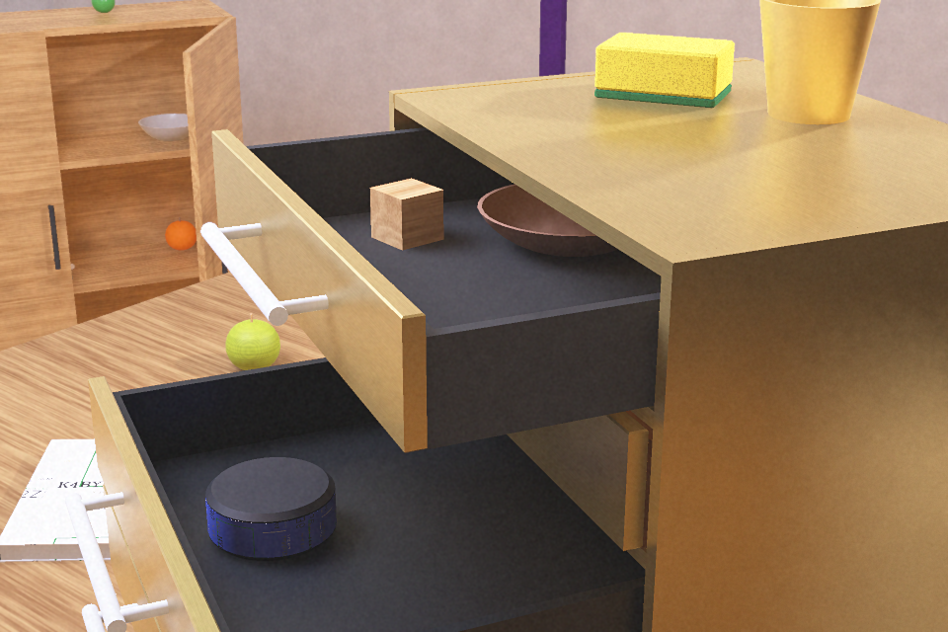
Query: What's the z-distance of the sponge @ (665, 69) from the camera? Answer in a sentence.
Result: From the viewpoint of this photo, the sponge @ (665, 69) is 39.2 inches away.
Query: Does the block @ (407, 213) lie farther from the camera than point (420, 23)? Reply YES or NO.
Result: NO
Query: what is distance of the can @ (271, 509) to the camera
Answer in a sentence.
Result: Measured from the camera, the can @ (271, 509) is 35.7 inches away.
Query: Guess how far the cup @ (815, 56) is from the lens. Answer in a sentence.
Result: The depth at the cup @ (815, 56) is 36.5 inches.
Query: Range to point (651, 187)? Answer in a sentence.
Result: From the viewpoint of this photo, point (651, 187) is 32.2 inches away.
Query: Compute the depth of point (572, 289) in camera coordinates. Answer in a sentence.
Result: From where the picture was taken, point (572, 289) is about 35.2 inches away.
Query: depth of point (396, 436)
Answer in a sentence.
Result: The distance between the camera and point (396, 436) comes out to 27.5 inches.
